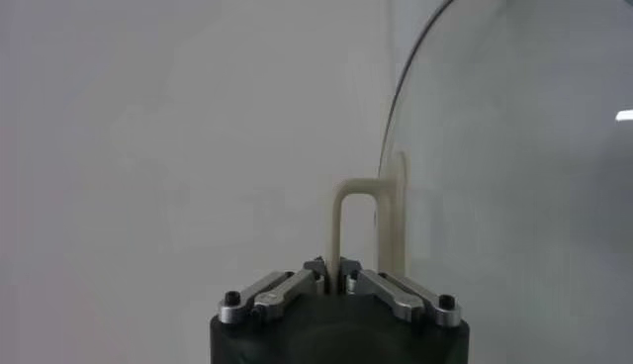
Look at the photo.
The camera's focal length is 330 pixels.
Q1. Is the gap between the camera and the spot at pixel column 38, row 117 smaller than 40 in? Return a boolean.
A1. True

Q2. What's the camera depth reading for the spot at pixel column 254, row 188? Measure in inches. Number only.
A2. 20.2

Q3. Estimate the camera's range to the spot at pixel column 105, row 75. Measure in inches. Number only.
A3. 19.2

Q4. What is the distance between the spot at pixel column 27, row 290 and the spot at pixel column 38, row 117, measured point to point? Measure in inches. Number only.
A4. 10.9

Q5. Straight-line distance, the spot at pixel column 105, row 75 to the spot at pixel column 198, row 251? Measure in inches. Number only.
A5. 12.0

Q6. Estimate how far the spot at pixel column 254, row 188 lies from the spot at pixel column 100, row 92 in the physical scene. Measure in inches. Number only.
A6. 10.8

Q7. Can you tell how far the spot at pixel column 100, row 92 is from the camera? Measure in inches. Number only.
A7. 19.3

Q8. Can you tell how far the spot at pixel column 198, row 251 is from the camera? Measure in inches. Number only.
A8. 20.5

